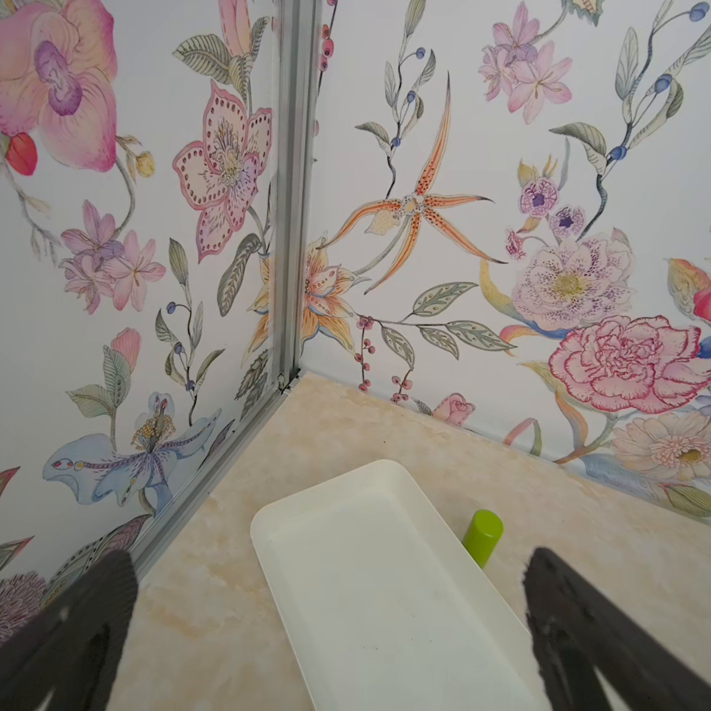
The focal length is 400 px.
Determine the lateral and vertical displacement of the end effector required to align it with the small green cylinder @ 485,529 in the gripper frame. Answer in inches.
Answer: Shift 6 in to the right and 9 in down.
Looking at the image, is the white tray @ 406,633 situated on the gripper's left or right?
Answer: Right, I think.
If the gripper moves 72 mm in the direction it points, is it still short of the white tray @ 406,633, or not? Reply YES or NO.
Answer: YES
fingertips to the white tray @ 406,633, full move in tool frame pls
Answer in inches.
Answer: The TCP reaches the white tray @ 406,633 after a tool-frame translation of 3 in to the right, 12 in down and 6 in forward.
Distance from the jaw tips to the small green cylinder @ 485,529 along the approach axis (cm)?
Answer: About 21 cm.
